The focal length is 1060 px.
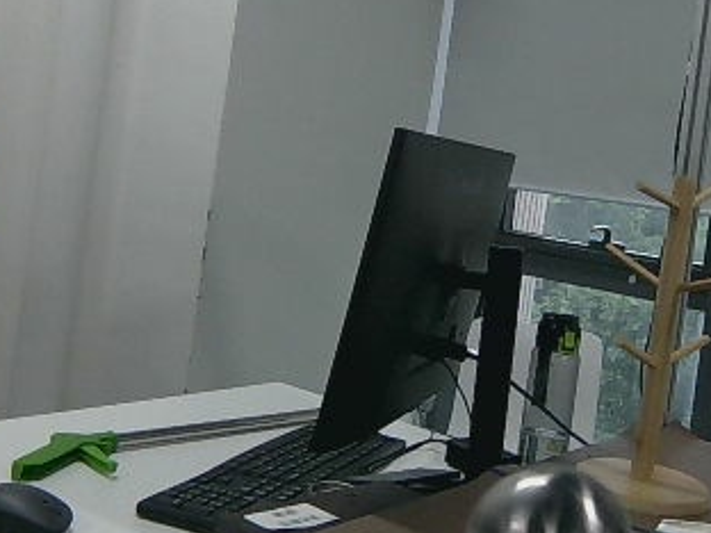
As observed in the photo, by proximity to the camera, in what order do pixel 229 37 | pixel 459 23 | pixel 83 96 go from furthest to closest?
pixel 459 23, pixel 83 96, pixel 229 37

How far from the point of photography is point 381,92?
9.419 feet

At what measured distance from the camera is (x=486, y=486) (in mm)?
1086

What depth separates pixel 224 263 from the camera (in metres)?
2.561

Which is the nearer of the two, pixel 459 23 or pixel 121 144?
pixel 121 144

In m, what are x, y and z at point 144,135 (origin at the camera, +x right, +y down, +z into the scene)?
(-0.505, -0.319, 2.620)

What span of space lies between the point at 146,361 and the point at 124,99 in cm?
64.0

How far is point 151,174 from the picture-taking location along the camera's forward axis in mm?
2609

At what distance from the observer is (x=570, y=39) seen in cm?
278.6

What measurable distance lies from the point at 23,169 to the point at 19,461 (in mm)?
1562

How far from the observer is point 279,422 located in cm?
161.8

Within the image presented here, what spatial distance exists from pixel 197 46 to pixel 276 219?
46.2 centimetres

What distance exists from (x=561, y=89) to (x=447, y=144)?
1.783 m

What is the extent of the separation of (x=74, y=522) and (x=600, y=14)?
6.707ft

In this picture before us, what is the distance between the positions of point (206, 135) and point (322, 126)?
34.8 centimetres

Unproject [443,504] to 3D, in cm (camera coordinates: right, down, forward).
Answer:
(8.5, 22.6, 102.9)

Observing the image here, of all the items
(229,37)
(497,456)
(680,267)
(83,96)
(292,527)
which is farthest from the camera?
(83,96)

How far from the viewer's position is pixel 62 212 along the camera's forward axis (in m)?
2.682

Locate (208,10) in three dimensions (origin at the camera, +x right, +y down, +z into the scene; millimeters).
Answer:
(-343, -600, 2494)

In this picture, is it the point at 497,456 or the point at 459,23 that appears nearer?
the point at 497,456

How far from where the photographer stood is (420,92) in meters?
2.998

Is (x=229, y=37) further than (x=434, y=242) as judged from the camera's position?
Yes

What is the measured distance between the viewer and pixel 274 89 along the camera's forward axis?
2578mm
